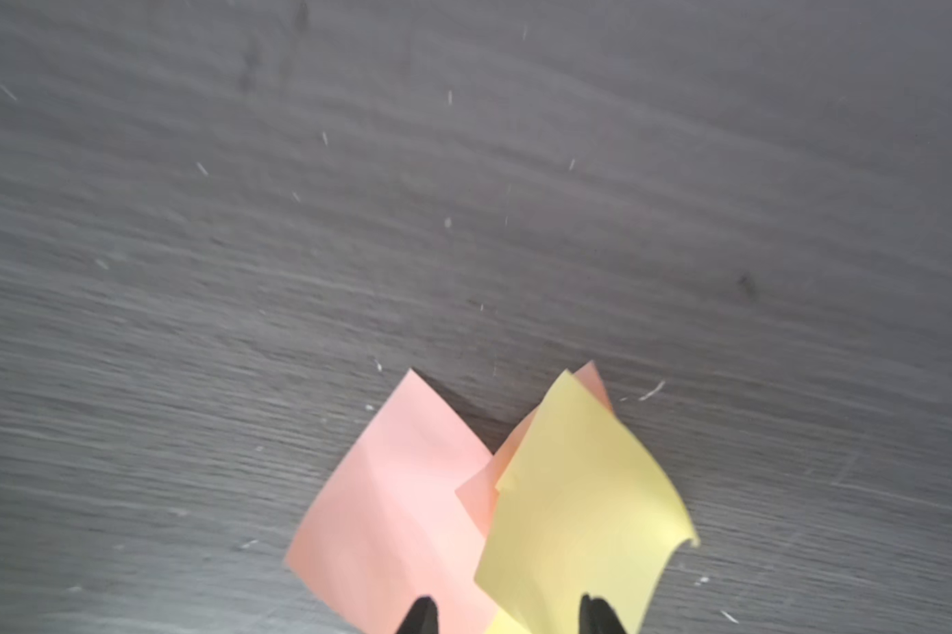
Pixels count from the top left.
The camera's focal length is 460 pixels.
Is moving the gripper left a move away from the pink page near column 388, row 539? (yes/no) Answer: no
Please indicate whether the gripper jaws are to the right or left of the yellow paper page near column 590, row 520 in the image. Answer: left
